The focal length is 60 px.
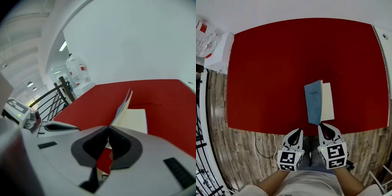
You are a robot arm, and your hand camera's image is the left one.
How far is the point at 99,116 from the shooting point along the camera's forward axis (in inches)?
13.60

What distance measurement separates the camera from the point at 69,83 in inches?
192.36

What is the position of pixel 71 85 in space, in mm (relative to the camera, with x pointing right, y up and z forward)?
(-2308, 1071, 4889)

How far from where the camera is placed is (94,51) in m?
0.692

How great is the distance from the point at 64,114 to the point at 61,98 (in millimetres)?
1883

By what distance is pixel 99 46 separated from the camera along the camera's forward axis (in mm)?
605

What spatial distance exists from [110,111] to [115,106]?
0.049 m

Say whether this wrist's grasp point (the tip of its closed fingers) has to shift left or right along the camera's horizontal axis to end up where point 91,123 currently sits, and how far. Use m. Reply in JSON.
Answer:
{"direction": "left", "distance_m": 0.046}

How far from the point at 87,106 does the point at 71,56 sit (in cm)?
82.8

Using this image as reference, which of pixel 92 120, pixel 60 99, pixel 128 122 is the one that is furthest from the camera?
pixel 60 99

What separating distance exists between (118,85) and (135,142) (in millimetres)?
654

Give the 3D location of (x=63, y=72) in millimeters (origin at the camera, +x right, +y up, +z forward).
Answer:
(-2886, 2037, 4331)

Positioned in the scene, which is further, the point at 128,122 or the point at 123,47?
the point at 123,47

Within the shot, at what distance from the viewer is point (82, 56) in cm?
84.5

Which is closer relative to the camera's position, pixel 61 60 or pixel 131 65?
pixel 131 65

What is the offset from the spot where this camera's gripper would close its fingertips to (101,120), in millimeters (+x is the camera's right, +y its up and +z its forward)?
(8, -75, 202)

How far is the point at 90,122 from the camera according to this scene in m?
0.326

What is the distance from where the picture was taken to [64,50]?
335.4cm

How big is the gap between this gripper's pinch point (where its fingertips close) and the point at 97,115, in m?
0.258

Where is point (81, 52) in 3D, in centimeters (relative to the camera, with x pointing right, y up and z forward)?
(-30.0, 74.0, 81.6)

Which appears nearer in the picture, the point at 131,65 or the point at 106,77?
the point at 131,65

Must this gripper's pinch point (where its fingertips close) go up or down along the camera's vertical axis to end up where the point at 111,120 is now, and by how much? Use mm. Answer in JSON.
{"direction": "down", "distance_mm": 67}

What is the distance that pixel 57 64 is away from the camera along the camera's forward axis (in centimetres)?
362.2

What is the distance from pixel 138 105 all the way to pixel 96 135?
319 mm

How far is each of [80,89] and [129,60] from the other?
2.454 ft

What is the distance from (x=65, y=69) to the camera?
428.7cm

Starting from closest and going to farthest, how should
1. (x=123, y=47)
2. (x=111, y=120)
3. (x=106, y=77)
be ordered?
(x=111, y=120), (x=123, y=47), (x=106, y=77)
